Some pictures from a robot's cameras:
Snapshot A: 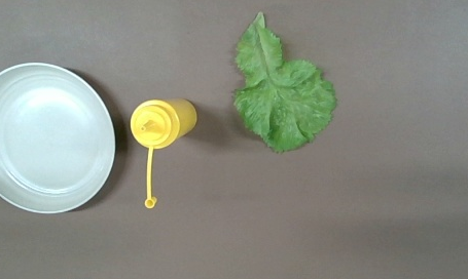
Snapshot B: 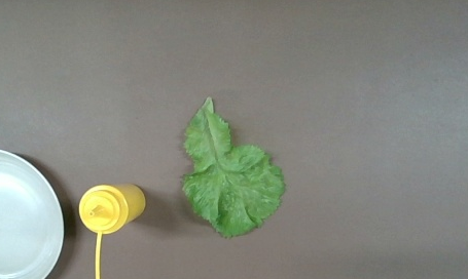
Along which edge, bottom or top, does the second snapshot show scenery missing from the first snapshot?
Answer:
top
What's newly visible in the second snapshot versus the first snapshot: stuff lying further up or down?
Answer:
up
